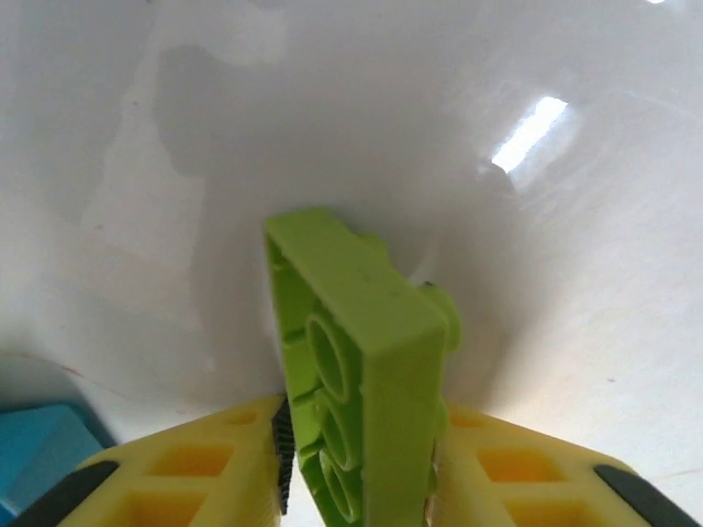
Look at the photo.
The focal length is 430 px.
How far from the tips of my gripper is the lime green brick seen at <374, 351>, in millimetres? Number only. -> 55
